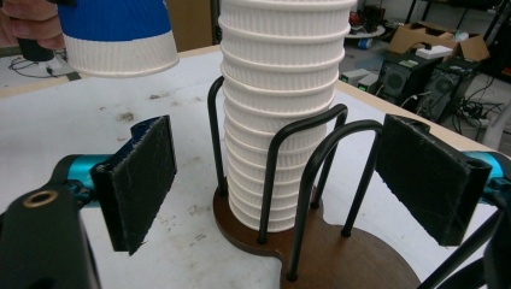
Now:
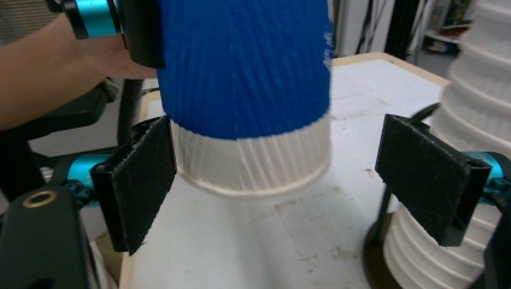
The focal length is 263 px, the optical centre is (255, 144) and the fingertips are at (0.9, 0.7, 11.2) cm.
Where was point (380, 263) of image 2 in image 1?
[226, 208]
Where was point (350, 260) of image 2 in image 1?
[204, 213]
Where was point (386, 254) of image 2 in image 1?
[228, 200]
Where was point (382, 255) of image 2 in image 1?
[228, 203]
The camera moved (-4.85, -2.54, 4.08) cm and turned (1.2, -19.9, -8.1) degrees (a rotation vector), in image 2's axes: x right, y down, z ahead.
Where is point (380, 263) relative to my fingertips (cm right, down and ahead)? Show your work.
Same point in image 1: (226, 208)
Lens distortion: small
With the camera's turn undone = (226, 208) rotated by (-1.2, 19.9, 8.1) degrees = (309, 217)
Shift in x = 309 − 380 = -71 px
Pixels from centre = 309 − 255 = 54 px
Depth = (focal length × move right − pixels from centre × move ahead) ÷ shift = (263 × (-4.85) − 54 × 4.08) ÷ (-71) = (-1275.55 − 220.32) ÷ (-71) = -1495.87 ÷ (-71) = 21.1 cm
Right of the camera ≈ 10.1 cm
Down from the camera ≈ 9.7 cm
Offset = (right, down, depth) − fingertips = (10.1, 9.7, 21.1) − (0.9, 0.7, 11.2) = (9.2, 9.0, 9.9) cm
Between the fingers? no
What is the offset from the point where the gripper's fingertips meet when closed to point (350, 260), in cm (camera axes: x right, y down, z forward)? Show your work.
Same point in image 1: (204, 213)
Lens distortion: small
With the camera's turn undone = (204, 213) rotated by (-1.2, 19.9, 8.1) degrees = (286, 217)
Shift in x = 286 − 350 = -64 px
Pixels from centre = 286 − 255 = 31 px
Depth = (focal length × move right − pixels from centre × move ahead) ÷ shift = (263 × (-4.85) − 31 × 4.08) ÷ (-64) = (-1275.55 − 126.48) ÷ (-64) = -1402.03 ÷ (-64) = 21.9 cm
Right of the camera ≈ 8.0 cm
Down from the camera ≈ 9.9 cm
Offset = (right, down, depth) − fingertips = (8.0, 9.9, 21.9) − (0.9, 0.7, 11.2) = (7.1, 9.2, 10.7) cm
Between the fingers? no
